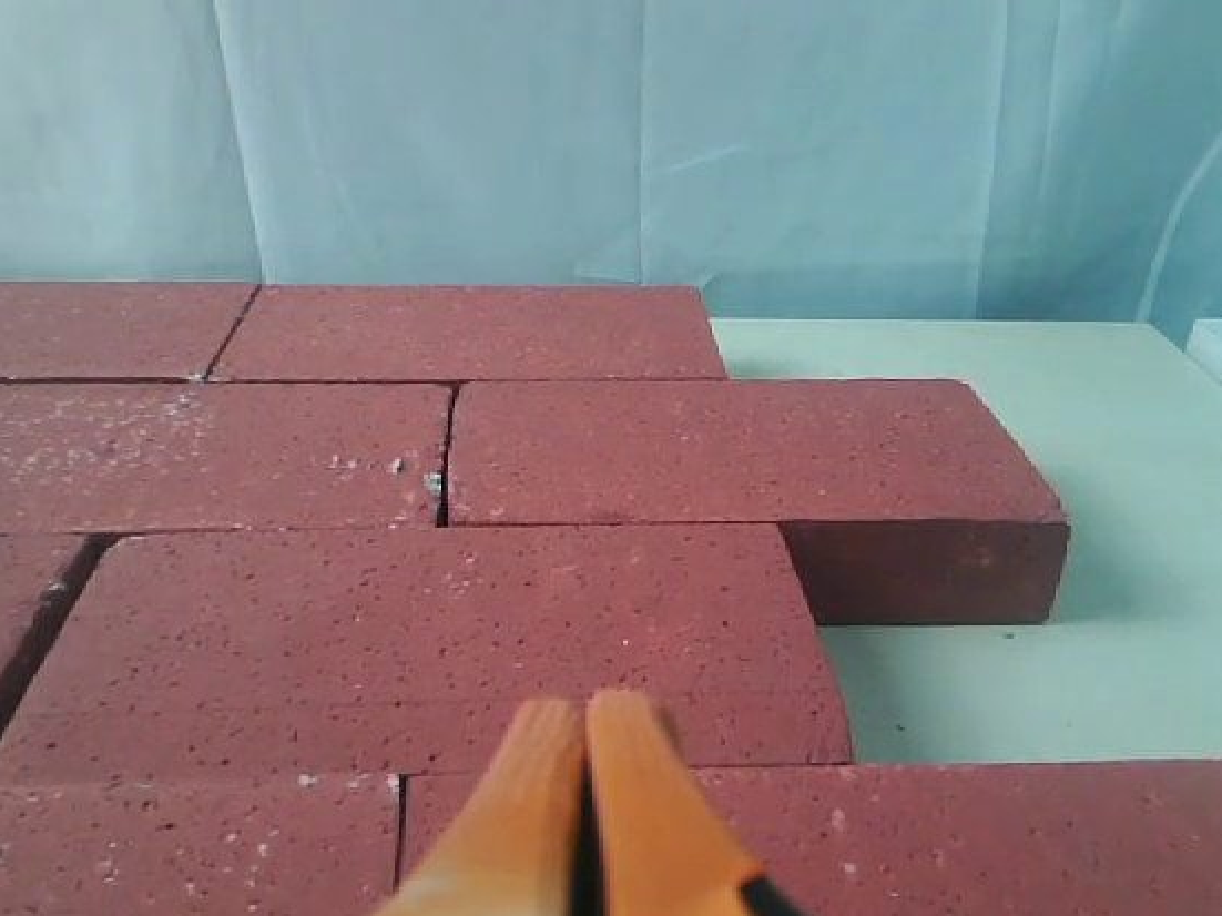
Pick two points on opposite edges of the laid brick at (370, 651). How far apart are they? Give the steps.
True span ≈ 23.5 cm
Opposite edges: (46, 660), (816, 640)
Apparent span = √((816 - 46)² + (660 - 640)²) = 770 px
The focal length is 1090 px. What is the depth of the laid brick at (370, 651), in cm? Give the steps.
Distance from the camera = focal length · true span / apparent span = 1090 · 23.5 / 770 = 33.3 cm
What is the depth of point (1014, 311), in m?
0.713
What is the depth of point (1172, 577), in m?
0.466
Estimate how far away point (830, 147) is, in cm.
66.3
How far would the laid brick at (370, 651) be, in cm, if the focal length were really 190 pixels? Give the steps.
Distance from the camera = focal length · true span / apparent span = 190 · 23.5 / 770 = 5.8 cm
